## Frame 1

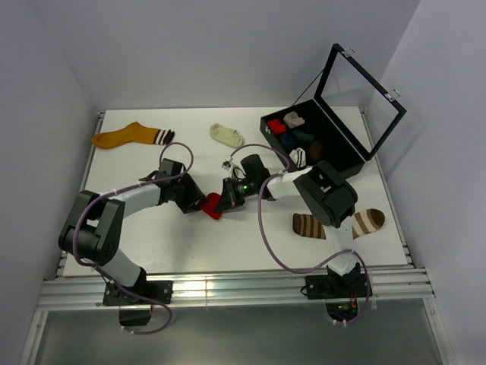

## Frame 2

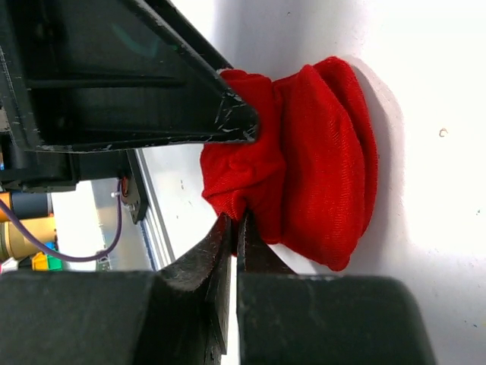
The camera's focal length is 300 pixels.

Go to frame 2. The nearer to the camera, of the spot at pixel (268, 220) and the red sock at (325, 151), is the red sock at (325, 151).
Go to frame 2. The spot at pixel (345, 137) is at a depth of 99 millimeters.
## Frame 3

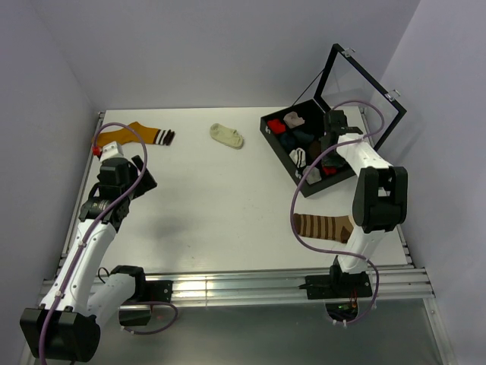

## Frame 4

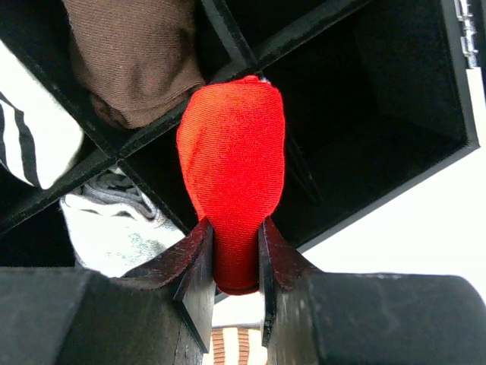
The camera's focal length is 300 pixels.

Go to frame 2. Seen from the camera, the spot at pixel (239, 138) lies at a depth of 119 millimeters.
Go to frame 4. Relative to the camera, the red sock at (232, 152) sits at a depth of 114 millimeters.
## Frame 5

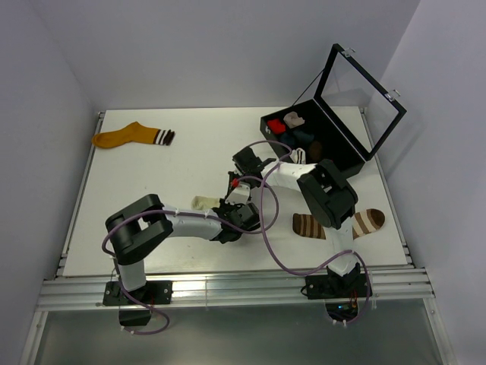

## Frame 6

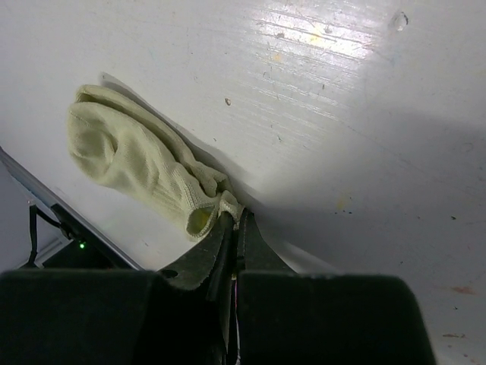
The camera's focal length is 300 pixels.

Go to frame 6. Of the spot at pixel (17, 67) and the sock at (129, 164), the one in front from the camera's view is the sock at (129, 164).
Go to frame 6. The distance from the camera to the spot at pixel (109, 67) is 149 millimeters.
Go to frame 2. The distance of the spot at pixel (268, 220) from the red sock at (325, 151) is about 43 millimeters.
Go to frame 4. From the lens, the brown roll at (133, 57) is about 131 millimeters away.
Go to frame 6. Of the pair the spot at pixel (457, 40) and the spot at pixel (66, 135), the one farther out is the spot at pixel (66, 135).
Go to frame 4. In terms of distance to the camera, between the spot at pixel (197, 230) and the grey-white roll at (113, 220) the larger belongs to the grey-white roll at (113, 220).
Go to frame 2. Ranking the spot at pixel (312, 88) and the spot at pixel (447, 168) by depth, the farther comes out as the spot at pixel (312, 88).
